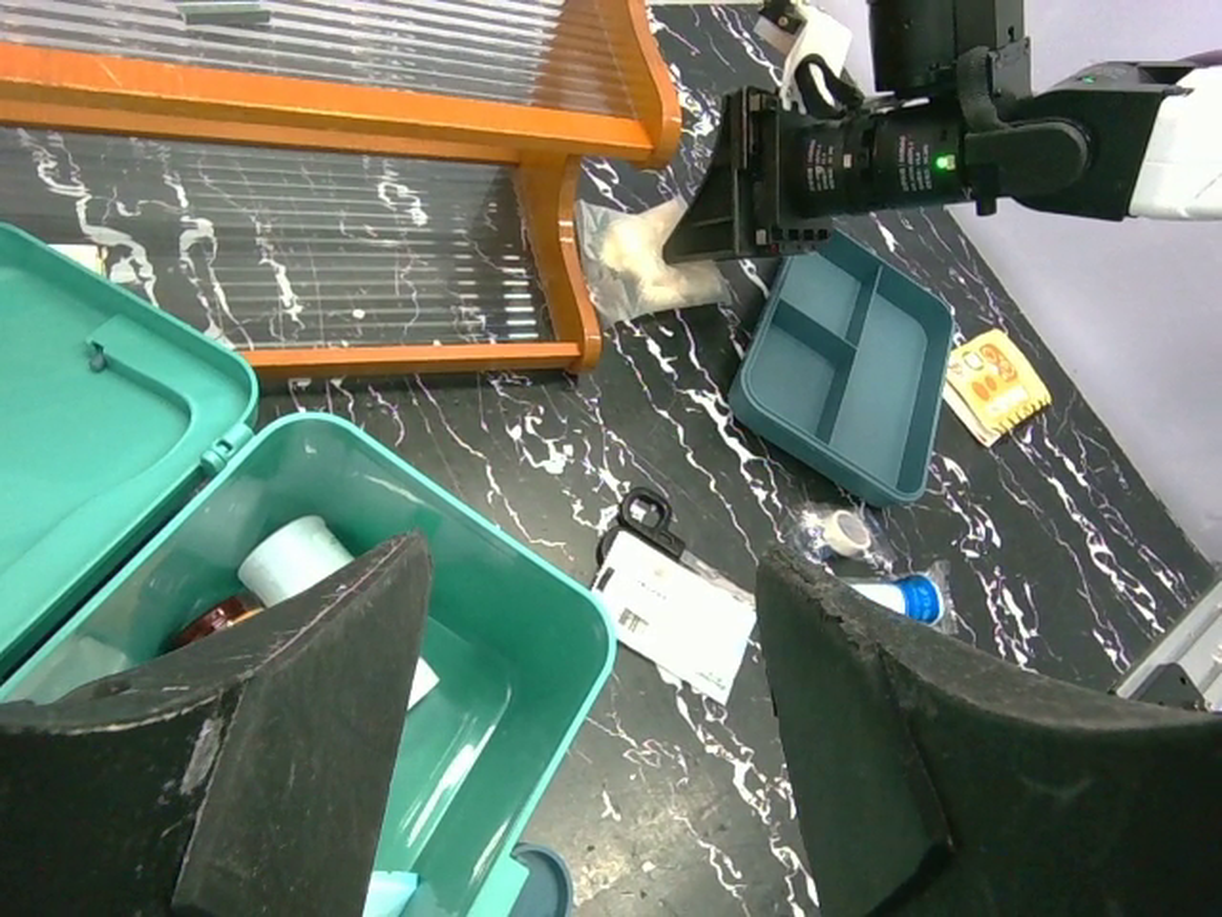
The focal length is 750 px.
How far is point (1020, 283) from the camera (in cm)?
72.8
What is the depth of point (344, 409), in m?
0.418
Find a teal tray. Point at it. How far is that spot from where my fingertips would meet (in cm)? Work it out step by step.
Where the fingertips would meet: pixel (588, 559), depth ≈ 14.9 cm
Teal tray: pixel (842, 373), depth ≈ 56.5 cm
Forward = object depth − fingertip depth = 56.5 − 14.9 = 41.6 cm
Right of the fingertips ≈ 18.7 cm
Down from the fingertips ≈ -8.7 cm
Straight-line distance = √(forward² + right² + down²) = √(41.6² + 18.7² + (-8.7)²) = 46.4 cm
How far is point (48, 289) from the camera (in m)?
0.307
